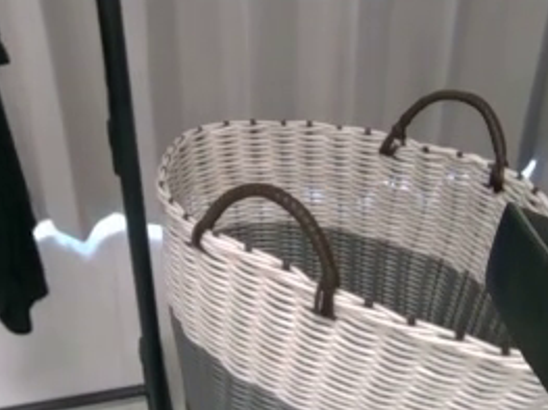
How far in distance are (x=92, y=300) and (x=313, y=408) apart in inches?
28.02

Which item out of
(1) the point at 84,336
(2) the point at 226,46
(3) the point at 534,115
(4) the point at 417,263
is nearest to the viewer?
(4) the point at 417,263

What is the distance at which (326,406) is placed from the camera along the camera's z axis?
2.036 ft

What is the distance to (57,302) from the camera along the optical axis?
1218 mm

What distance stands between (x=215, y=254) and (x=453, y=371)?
0.729 ft

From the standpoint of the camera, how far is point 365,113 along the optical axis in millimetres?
1536

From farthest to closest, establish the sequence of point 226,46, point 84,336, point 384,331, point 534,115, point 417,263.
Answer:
1. point 534,115
2. point 226,46
3. point 84,336
4. point 417,263
5. point 384,331

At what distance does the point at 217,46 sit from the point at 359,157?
57.6cm

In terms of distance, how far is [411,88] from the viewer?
5.066 ft

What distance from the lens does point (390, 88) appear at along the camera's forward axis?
1529 millimetres

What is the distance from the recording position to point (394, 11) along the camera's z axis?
4.717 feet

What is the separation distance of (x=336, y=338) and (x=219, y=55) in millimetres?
890

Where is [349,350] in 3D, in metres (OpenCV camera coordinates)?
(0.062, 0.124, 0.581)

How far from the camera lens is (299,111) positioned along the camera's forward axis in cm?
147.3

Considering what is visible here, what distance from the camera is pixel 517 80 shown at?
5.334ft

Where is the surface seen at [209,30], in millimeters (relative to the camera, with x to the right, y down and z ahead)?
(-128, -337, 1325)

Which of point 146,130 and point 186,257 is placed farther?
point 146,130

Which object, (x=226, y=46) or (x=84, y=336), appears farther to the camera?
(x=226, y=46)

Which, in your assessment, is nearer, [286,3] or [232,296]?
[232,296]

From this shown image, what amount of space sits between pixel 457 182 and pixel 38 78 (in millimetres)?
827

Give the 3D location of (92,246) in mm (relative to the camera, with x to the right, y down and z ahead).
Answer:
(-379, 87, 1381)

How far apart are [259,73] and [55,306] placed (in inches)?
24.25

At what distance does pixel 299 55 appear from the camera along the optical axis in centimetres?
141.9
